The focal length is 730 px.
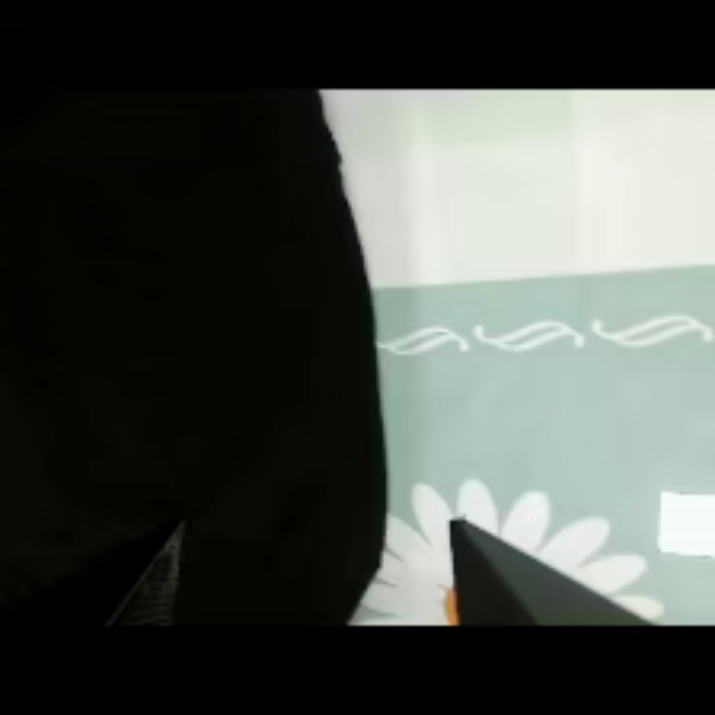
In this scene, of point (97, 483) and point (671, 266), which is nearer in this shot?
point (671, 266)

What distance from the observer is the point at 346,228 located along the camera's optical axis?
0.24 metres

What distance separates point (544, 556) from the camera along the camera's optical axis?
282mm

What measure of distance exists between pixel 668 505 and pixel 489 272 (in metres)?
0.11

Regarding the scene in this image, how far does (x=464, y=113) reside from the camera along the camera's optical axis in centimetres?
21.6

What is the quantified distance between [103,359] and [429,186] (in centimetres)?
14.0

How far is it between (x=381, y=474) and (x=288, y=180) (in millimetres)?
115

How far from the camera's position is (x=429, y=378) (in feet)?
0.86

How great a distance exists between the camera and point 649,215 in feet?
0.71

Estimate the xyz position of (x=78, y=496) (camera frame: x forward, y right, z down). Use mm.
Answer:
(307, -98, 42)

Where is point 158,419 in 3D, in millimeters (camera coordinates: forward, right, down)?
(288, -60, 9)

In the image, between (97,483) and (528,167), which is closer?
(528,167)

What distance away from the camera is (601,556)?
0.28 m

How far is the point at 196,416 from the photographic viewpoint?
28.5 centimetres

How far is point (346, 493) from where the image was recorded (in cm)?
28.5

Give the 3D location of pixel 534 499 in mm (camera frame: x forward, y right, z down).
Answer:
(274, 84, 38)

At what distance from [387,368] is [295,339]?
3.5cm

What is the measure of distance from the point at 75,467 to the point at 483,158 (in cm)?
19.8

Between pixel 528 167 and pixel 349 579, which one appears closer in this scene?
pixel 528 167

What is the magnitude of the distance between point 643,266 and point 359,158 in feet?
0.31

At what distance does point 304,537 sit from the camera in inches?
11.66
